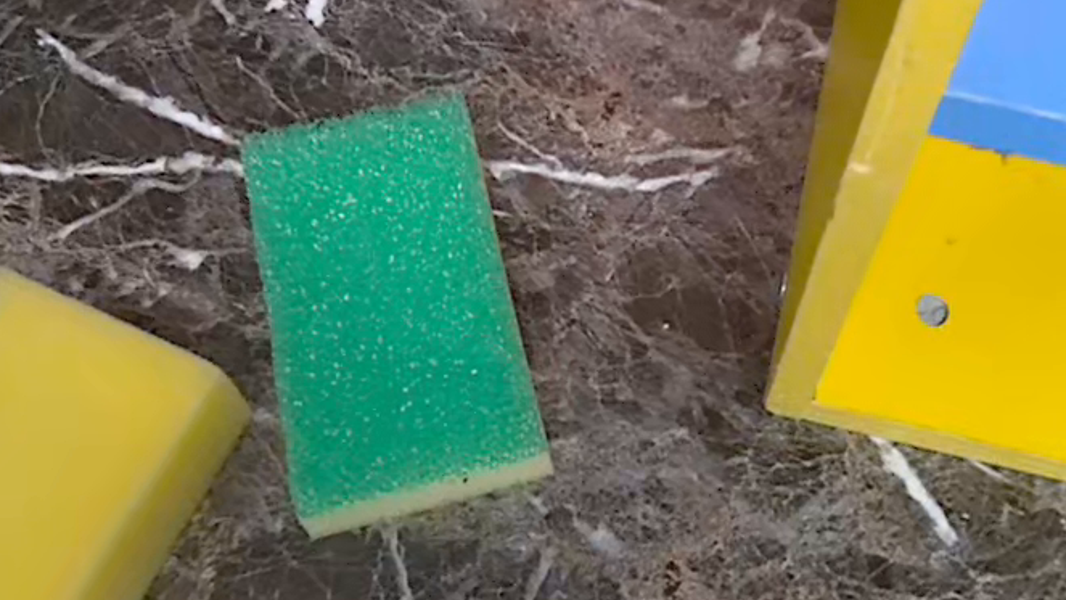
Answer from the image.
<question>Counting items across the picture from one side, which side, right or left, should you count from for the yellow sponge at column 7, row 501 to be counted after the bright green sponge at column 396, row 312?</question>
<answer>right</answer>
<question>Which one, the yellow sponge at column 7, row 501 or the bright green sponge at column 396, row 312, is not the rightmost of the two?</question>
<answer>the yellow sponge</answer>
